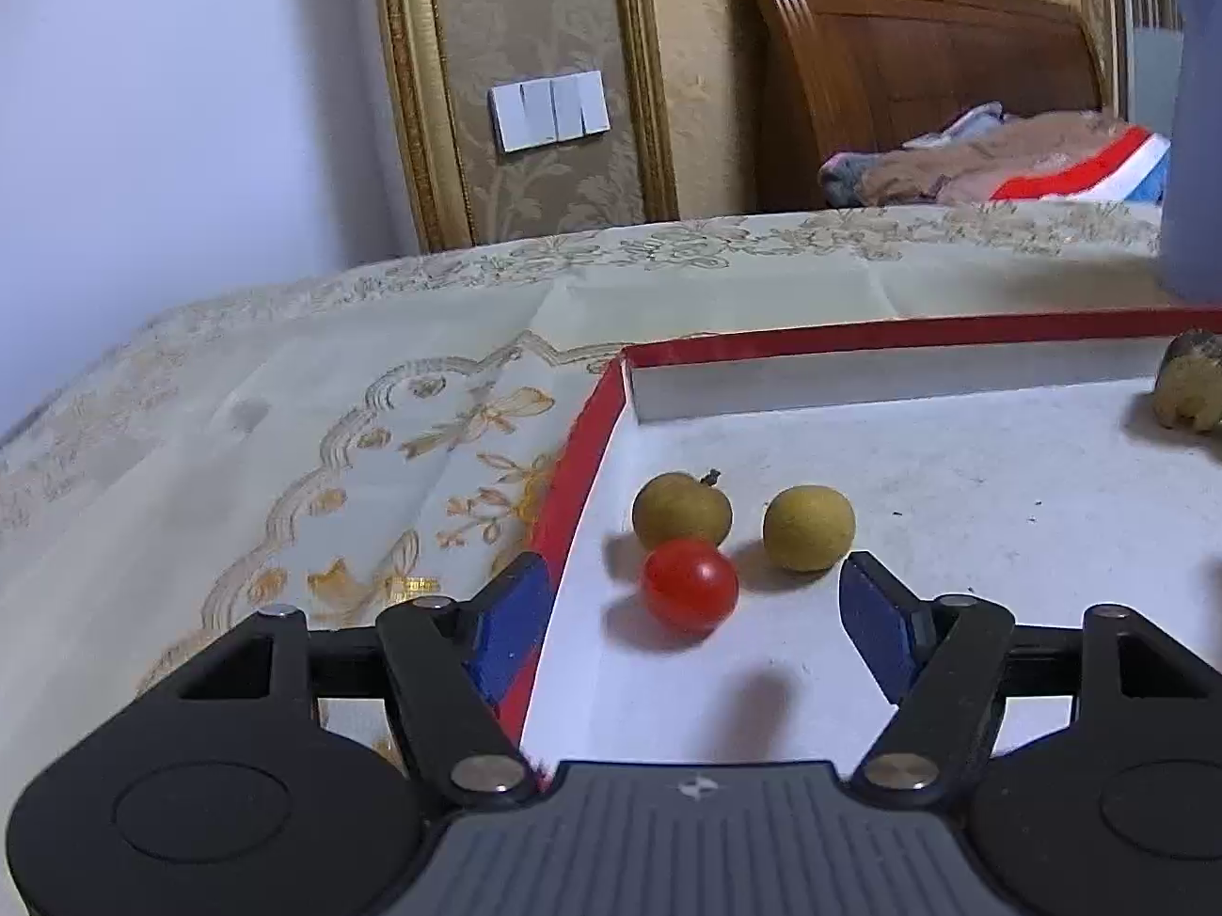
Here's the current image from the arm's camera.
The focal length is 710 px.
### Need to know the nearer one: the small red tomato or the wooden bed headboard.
The small red tomato, by the look of it.

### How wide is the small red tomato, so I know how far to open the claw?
Close to 27 mm.

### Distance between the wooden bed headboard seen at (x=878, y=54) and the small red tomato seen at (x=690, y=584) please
Approximately 1325 mm.

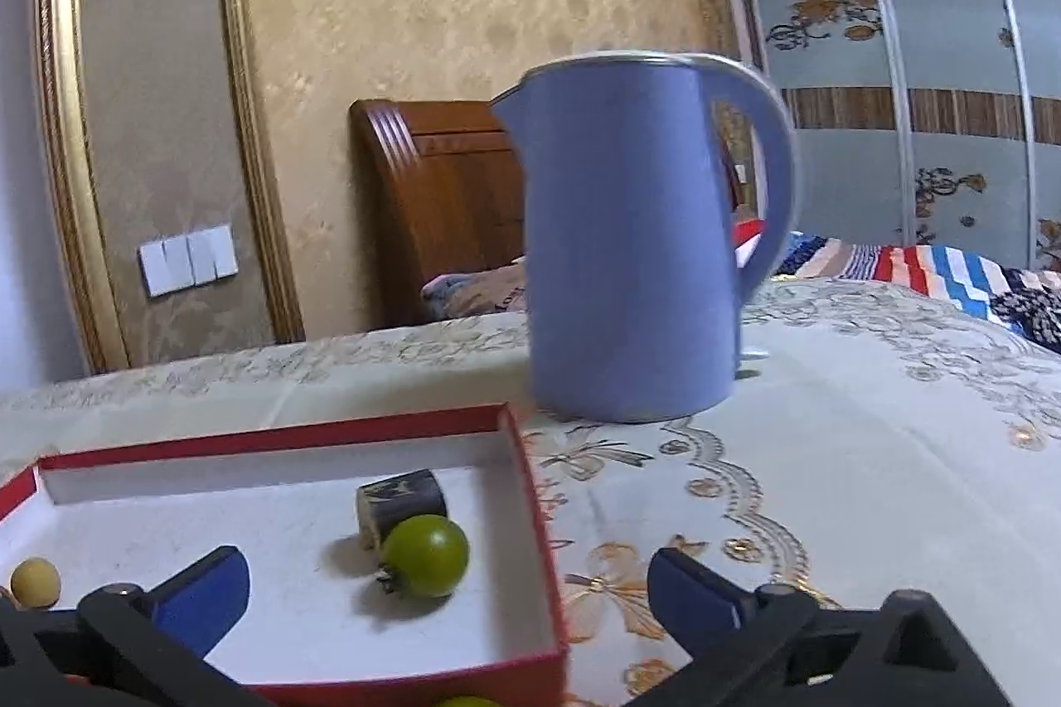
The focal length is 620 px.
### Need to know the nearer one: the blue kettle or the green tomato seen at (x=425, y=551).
The green tomato, by the look of it.

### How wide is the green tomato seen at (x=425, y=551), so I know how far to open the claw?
Close to 34 mm.

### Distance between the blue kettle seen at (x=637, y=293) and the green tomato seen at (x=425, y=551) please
Approximately 215 mm.

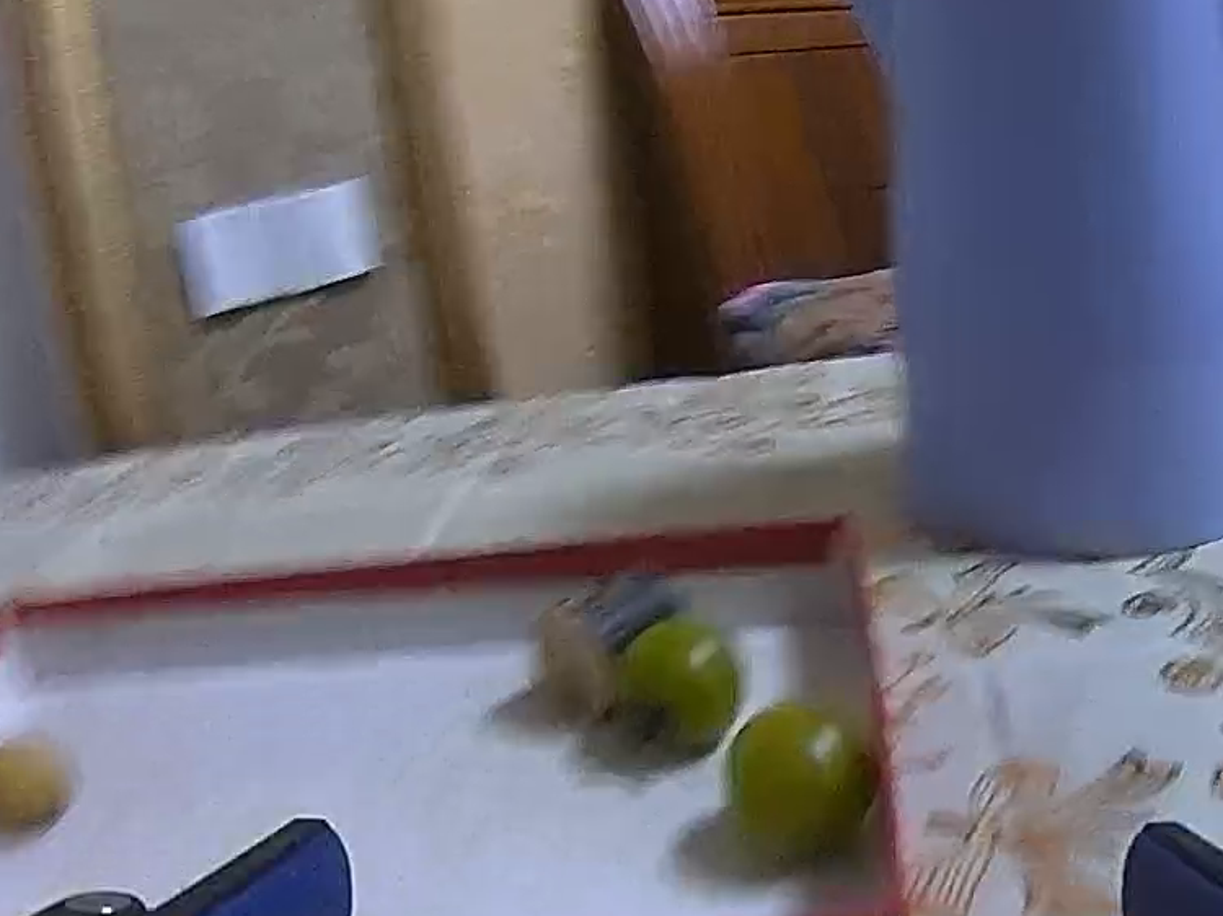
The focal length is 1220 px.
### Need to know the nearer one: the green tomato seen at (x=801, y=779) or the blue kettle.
The green tomato, by the look of it.

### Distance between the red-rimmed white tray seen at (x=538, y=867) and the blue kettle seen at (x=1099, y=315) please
Approximately 251 mm.

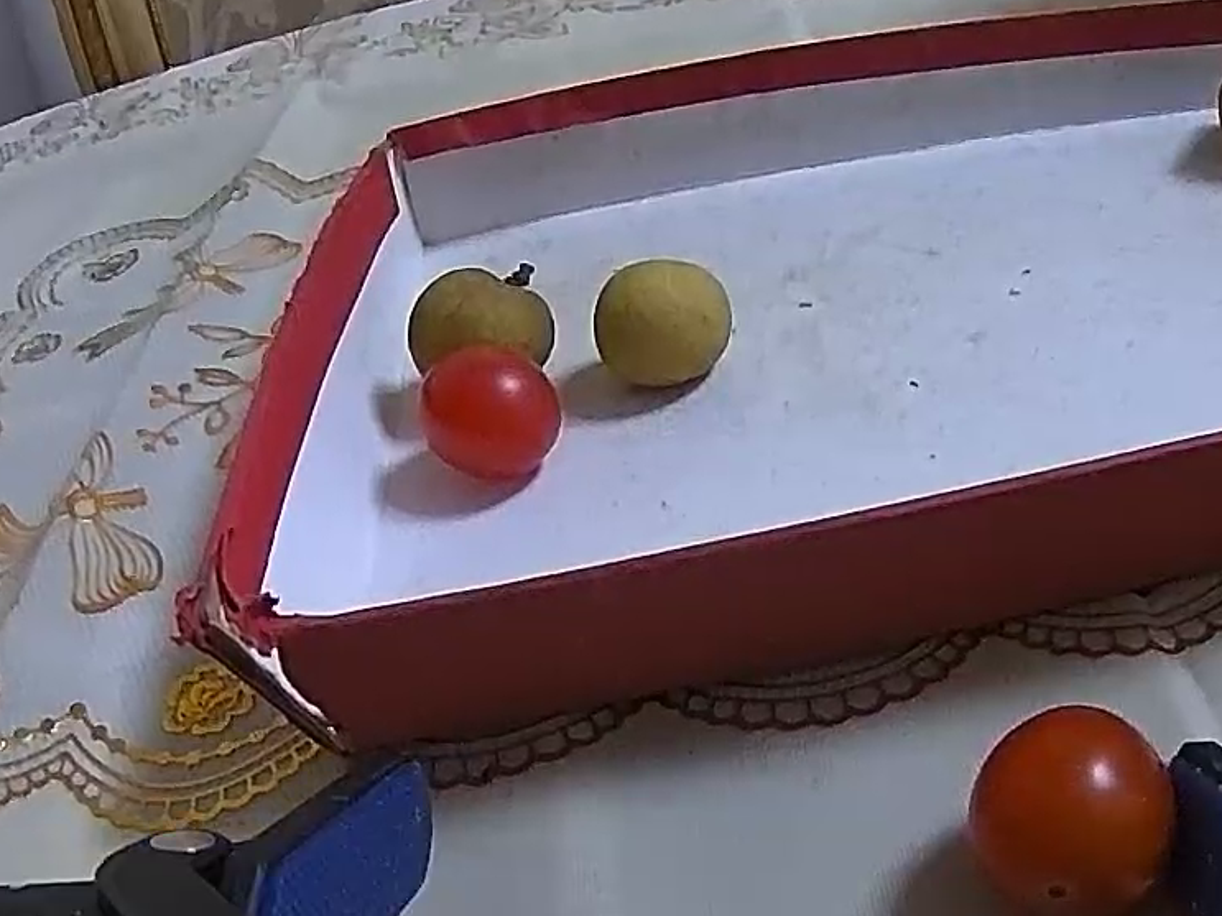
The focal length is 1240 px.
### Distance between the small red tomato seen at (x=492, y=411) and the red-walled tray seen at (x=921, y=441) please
Approximately 79 mm.

